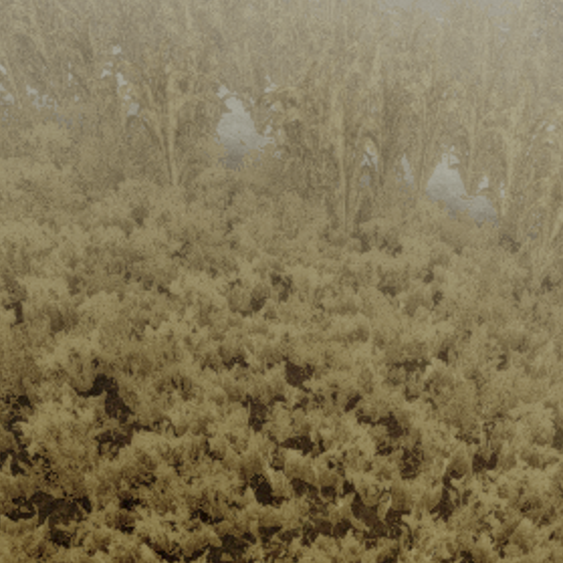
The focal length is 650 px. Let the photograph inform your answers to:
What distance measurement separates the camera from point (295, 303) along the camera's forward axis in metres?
7.05

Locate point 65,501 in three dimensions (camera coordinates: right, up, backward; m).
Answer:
(-1.81, -1.90, -5.63)

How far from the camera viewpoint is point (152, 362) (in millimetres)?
6334

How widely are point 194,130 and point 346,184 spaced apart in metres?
2.52

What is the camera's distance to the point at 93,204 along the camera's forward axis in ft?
30.1

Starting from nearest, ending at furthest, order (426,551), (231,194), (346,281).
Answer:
(426,551) < (346,281) < (231,194)

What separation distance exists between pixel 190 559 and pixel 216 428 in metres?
1.18

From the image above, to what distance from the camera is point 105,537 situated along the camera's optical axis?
4986mm

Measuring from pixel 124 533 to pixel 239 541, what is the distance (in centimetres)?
94

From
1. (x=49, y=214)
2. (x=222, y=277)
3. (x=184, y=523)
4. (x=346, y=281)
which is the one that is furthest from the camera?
(x=49, y=214)

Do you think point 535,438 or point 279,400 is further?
point 279,400

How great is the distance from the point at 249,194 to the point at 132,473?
4.49 meters

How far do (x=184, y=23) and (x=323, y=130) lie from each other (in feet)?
16.9

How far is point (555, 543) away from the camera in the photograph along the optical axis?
181 inches

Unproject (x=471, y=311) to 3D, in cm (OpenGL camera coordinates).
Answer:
(214, -34, -713)

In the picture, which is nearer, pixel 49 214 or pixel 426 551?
pixel 426 551

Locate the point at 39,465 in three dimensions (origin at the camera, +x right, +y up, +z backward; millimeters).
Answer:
(-1904, -1501, -5377)

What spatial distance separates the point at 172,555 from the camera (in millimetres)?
5120

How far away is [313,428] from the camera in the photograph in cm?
593

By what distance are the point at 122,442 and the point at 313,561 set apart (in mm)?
2433

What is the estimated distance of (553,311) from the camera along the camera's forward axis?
7032 millimetres

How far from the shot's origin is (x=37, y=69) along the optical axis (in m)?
12.3
